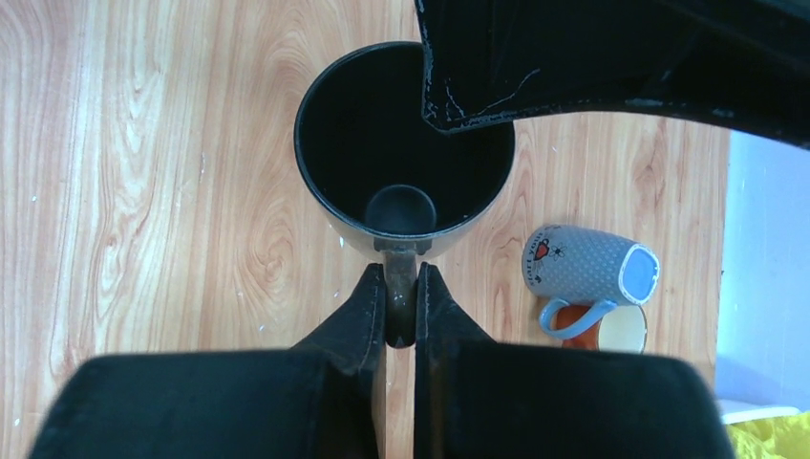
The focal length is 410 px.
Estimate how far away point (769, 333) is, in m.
0.482
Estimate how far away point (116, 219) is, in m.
0.233
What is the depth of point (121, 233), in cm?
23.5
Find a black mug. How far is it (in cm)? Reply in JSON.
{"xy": [406, 181], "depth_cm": 18.4}
